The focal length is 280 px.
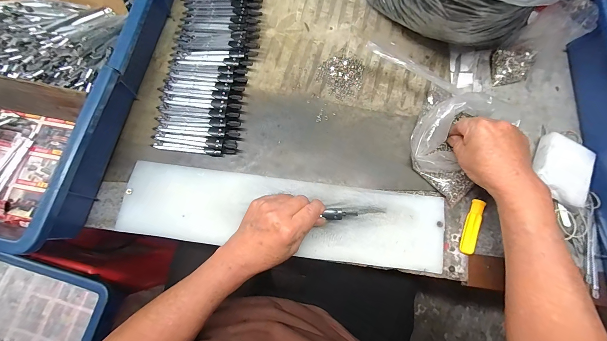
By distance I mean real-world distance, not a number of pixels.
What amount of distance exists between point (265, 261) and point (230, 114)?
0.20 meters

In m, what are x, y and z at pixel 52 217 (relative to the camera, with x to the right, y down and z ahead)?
(-0.259, 0.048, 0.286)

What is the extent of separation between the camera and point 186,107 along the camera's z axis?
1.252 feet

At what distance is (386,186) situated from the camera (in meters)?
0.36

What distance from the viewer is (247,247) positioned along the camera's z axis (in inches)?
11.67

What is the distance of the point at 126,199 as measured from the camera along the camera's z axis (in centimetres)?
35.2

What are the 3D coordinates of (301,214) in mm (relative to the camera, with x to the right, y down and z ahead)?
(-2, 47, 300)

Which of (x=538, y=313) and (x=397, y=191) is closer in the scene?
(x=538, y=313)

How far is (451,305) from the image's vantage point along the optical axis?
2.983ft

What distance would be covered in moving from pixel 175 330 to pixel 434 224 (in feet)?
1.03

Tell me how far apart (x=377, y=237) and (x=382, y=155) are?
0.359ft

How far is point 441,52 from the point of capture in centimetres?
41.7

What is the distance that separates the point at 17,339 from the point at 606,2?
0.98 m

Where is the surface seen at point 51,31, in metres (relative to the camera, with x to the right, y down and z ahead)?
(-0.289, -0.160, 0.319)

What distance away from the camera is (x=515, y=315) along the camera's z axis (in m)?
0.26

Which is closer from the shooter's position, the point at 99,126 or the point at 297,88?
the point at 99,126

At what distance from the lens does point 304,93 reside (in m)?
0.40

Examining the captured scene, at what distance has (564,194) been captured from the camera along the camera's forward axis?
33.8cm

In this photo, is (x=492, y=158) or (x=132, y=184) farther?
(x=132, y=184)

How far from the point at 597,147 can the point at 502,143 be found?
18.5 cm

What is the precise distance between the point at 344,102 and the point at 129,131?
306 millimetres

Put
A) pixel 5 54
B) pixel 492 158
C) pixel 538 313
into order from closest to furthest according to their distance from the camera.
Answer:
pixel 538 313 < pixel 492 158 < pixel 5 54

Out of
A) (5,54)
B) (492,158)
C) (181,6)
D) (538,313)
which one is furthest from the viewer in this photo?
(181,6)
